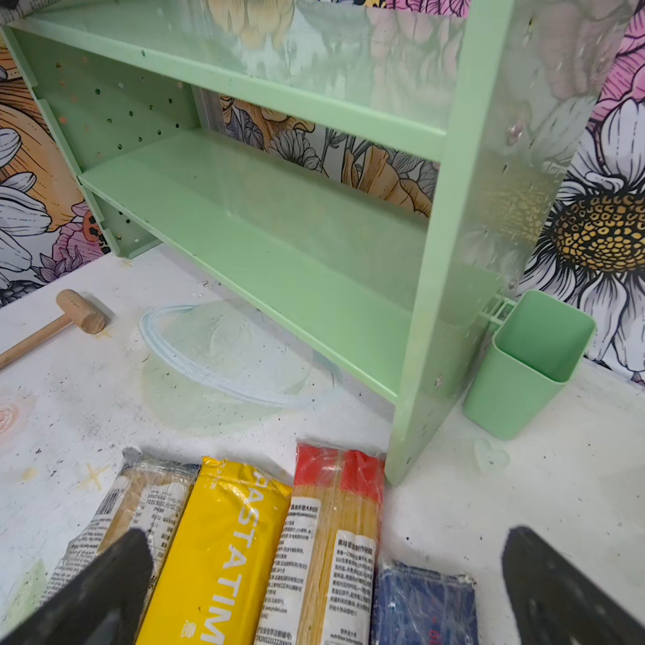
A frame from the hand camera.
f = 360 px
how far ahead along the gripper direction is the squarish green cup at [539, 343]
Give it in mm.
Approximately 245 mm
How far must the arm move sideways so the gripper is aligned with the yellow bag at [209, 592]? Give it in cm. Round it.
8 cm to the left
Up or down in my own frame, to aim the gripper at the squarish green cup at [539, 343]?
Down
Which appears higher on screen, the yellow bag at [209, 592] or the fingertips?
The fingertips
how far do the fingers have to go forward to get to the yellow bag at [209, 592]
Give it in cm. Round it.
Approximately 9 cm
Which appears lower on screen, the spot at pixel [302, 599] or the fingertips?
The spot at pixel [302, 599]
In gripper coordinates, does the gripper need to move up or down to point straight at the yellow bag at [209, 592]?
Down
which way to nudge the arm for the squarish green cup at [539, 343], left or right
Right
